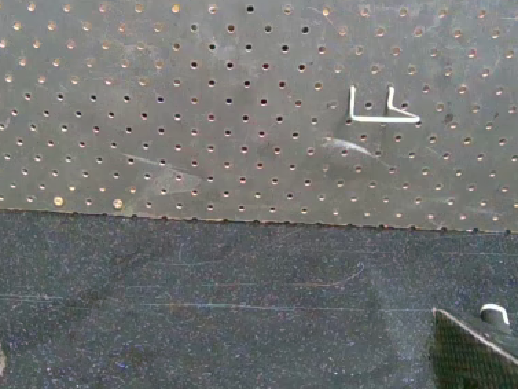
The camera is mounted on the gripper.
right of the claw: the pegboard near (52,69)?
no
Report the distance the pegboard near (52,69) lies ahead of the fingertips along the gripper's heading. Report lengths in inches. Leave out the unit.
10.1
